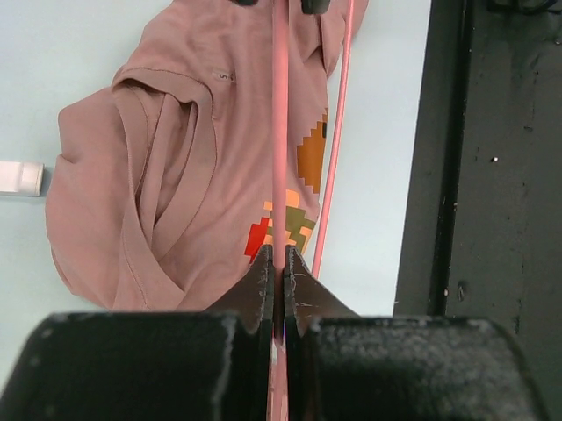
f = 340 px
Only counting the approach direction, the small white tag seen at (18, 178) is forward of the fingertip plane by 13.9 cm.
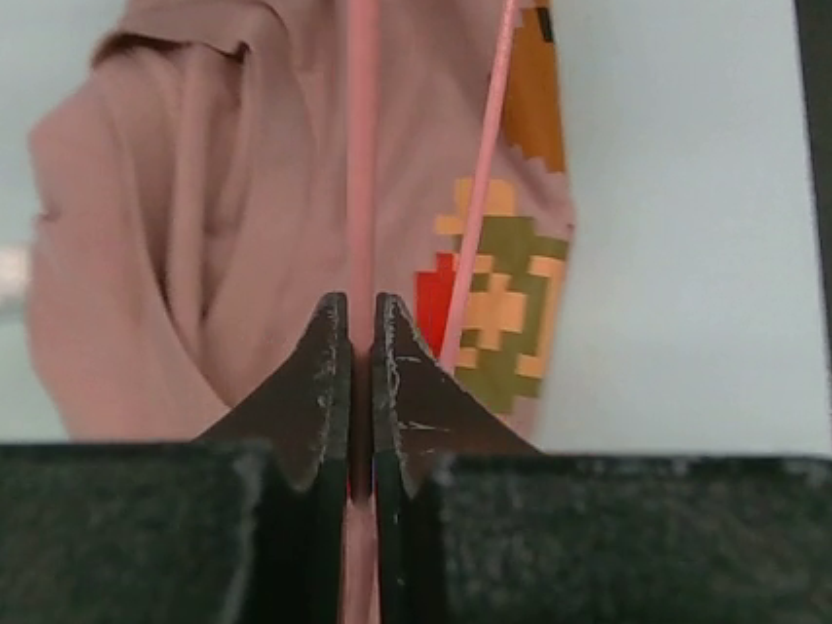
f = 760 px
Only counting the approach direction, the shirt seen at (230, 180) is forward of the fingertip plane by 10.9 cm.
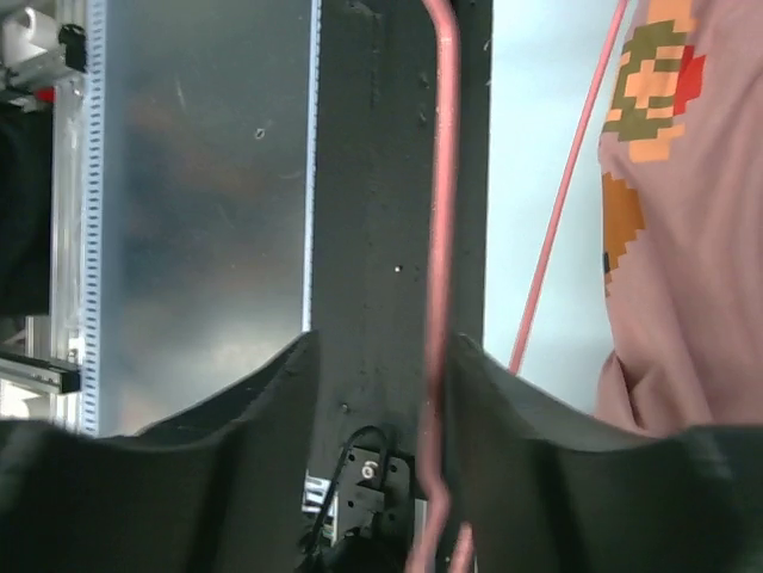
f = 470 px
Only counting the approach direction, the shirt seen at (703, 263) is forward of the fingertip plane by 9.6 cm.
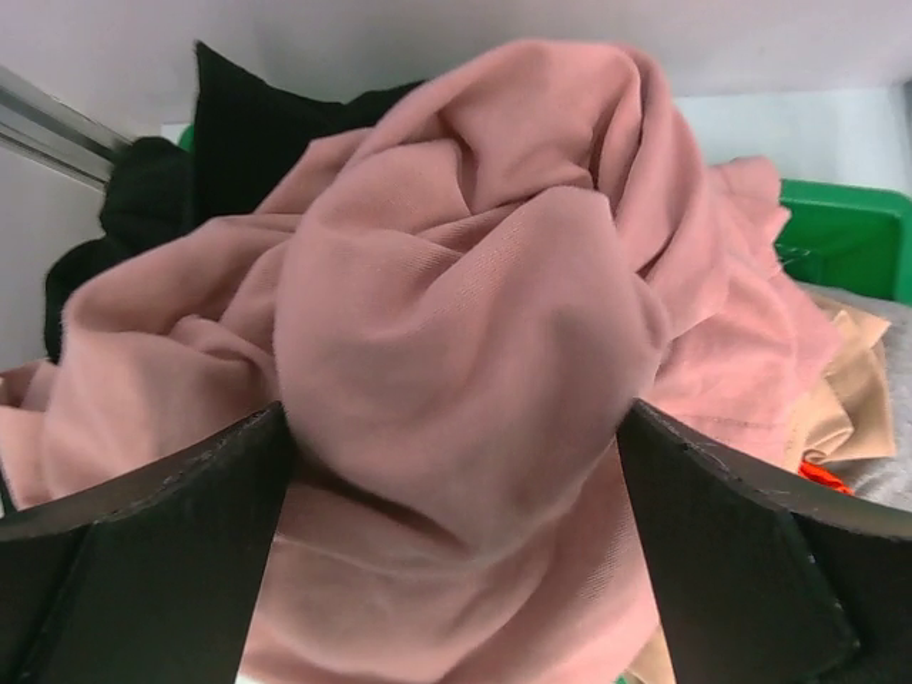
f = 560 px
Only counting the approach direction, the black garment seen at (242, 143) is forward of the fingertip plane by 8.1 cm.
